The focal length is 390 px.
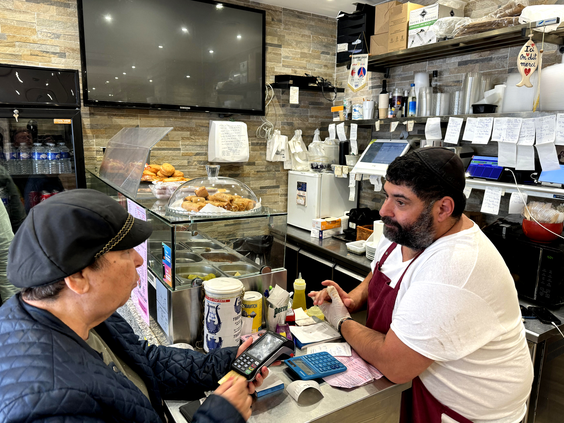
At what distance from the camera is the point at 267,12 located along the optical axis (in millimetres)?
4134

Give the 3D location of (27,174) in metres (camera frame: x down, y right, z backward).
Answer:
(-0.29, -1.99, -3.03)

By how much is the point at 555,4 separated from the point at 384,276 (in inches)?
92.4

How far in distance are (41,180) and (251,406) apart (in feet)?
9.01

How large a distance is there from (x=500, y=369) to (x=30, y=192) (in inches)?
131

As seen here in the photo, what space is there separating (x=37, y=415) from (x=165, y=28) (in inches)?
141

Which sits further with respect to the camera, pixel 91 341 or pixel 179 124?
pixel 179 124

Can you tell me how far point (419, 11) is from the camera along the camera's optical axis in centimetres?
317

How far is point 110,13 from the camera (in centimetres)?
333

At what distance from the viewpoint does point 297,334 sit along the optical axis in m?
1.65

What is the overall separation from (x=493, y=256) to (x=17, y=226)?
10.9ft

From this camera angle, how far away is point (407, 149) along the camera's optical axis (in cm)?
341

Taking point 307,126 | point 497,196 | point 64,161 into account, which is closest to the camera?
point 497,196

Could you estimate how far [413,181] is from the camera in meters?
1.44

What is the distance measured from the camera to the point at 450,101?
3149mm

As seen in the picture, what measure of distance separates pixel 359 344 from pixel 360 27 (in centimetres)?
327

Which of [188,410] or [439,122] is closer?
[188,410]

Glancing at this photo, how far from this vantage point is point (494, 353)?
1.36 metres

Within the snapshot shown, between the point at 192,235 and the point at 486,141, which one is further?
the point at 486,141

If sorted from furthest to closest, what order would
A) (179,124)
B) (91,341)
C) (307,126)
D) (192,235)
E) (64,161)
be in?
1. (307,126)
2. (179,124)
3. (64,161)
4. (192,235)
5. (91,341)

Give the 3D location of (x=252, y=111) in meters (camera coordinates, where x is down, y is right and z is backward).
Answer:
(-1.07, -0.32, -4.14)

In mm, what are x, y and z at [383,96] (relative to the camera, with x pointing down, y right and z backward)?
(-1074, 948, -3616)

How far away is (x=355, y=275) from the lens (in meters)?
3.25
